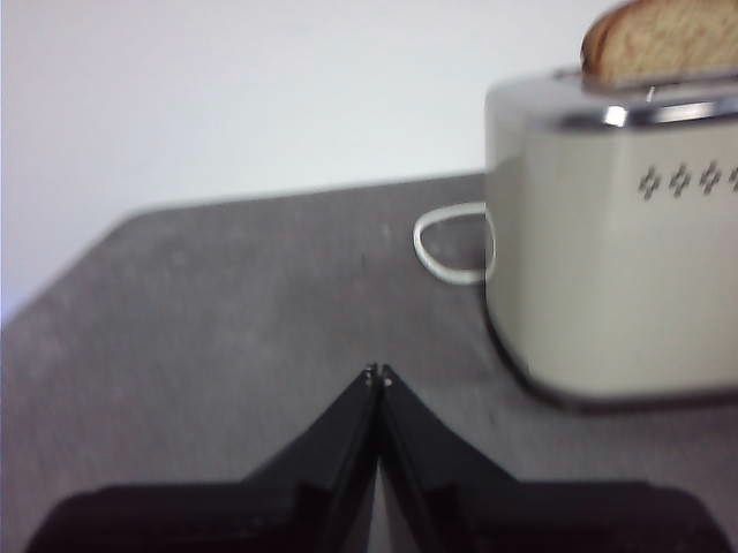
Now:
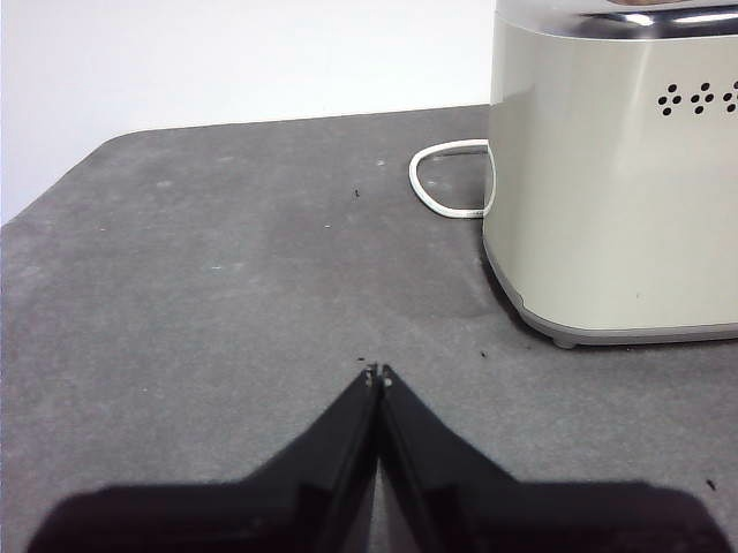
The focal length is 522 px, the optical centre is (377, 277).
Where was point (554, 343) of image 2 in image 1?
[561, 408]
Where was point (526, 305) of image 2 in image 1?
[531, 368]
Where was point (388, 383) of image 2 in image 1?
on the gripper
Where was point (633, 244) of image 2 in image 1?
[629, 311]
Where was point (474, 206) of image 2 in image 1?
[477, 271]
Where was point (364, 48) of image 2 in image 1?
[367, 125]
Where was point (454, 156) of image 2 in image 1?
[456, 222]
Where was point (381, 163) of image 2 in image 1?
[386, 230]
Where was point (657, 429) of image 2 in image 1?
hidden
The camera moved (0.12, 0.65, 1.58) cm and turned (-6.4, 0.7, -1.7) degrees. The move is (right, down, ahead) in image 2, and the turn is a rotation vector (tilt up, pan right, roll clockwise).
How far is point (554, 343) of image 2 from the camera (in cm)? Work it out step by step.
Match in image 1: (561, 408)
Lens distortion: small
Corrected for the turn = (561, 408) rotated by (6.4, -0.7, 1.7) degrees = (547, 352)
Disparity in y = 352 - 343 = 9 px, too small to triangulate
Depth ≈ 31.7 cm
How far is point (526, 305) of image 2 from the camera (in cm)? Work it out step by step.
Match in image 1: (531, 368)
Lens distortion: small
Corrected for the turn = (531, 368) rotated by (6.4, -0.7, 1.7) degrees = (520, 313)
Disparity in y = 313 - 305 = 8 px, too small to triangulate
Depth ≈ 31.4 cm
